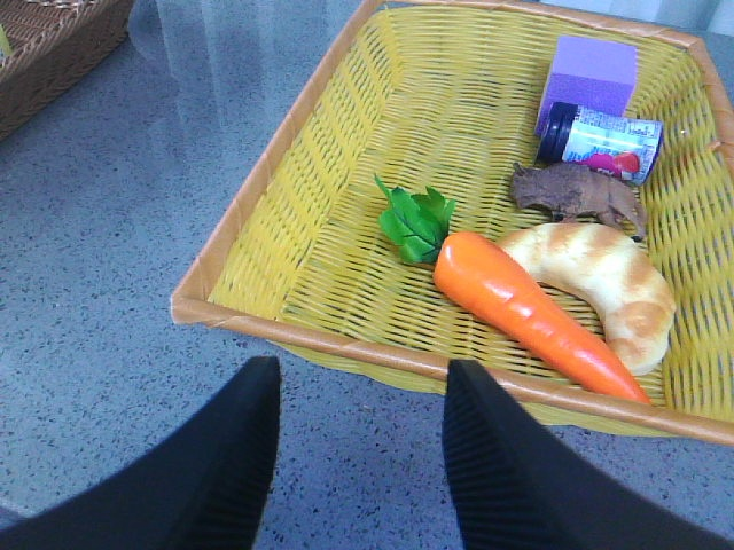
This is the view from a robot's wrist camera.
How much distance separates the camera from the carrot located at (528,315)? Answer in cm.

30.3

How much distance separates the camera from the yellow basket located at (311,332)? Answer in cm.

23.8

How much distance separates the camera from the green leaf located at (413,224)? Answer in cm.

34.5

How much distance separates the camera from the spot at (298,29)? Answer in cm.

56.2

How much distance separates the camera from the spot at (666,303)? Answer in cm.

31.2

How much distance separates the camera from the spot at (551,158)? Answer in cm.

41.9

